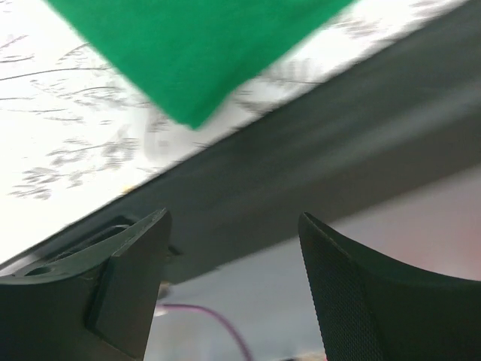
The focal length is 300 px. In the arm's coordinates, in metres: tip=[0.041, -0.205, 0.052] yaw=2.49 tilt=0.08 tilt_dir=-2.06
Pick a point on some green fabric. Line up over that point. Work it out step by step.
Green fabric: at (186, 52)
Going straight down, the gripper lands at: (233, 156)
Offset right in the image ~ -0.023 m
Offset up in the image ~ 0.066 m
Image right, in the arm's axes = (cos(yaw), sin(yaw)) = (cos(2.49), sin(2.49)) = (-0.795, 0.606)
Image up, in the arm's axes = (-sin(yaw), cos(yaw)) = (-0.606, -0.795)
Move = offset right * image right + offset up * image up = -0.023 * (-0.795, 0.606) + 0.066 * (-0.606, -0.795) = (-0.022, -0.066) m
Target = tip + move = (0.041, -0.205) + (-0.022, -0.066) = (0.019, -0.271) m
Distance to move = sqrt((-0.022)**2 + (-0.066)**2) = 0.070 m
Lined up already (within 0.02 m)? 0.070 >= 0.02, so no
